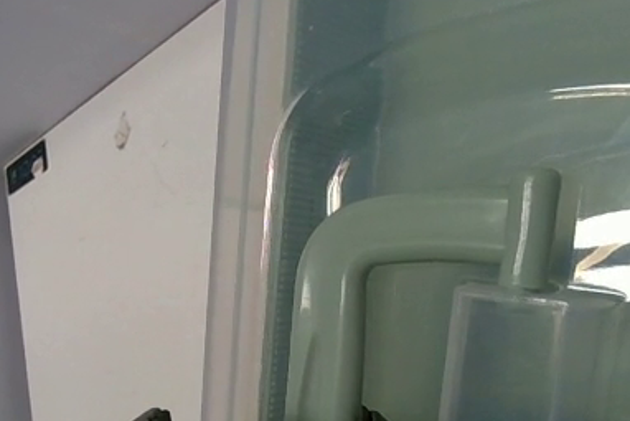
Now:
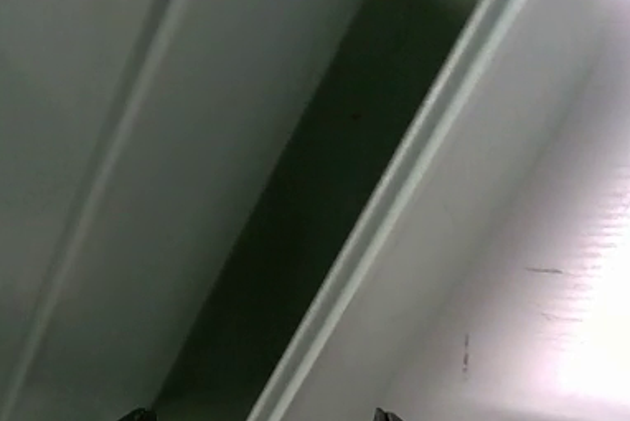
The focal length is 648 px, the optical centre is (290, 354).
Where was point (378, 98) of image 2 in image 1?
out of view
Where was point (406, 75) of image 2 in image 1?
out of view
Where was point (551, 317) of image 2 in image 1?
out of view
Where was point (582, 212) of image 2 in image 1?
out of view
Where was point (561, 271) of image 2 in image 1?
out of view
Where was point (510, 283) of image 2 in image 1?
out of view
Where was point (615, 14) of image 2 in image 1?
out of view
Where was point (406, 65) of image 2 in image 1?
out of view
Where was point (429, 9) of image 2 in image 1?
out of view
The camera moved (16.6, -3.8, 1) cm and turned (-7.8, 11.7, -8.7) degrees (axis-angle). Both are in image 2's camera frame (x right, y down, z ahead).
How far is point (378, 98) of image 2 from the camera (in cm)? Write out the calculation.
Match in image 1: out of view, so can't triangulate
Estimated depth ≈ 20.1 cm
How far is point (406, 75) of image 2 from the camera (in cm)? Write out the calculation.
Match in image 1: out of view, so can't triangulate
Estimated depth ≈ 19.6 cm
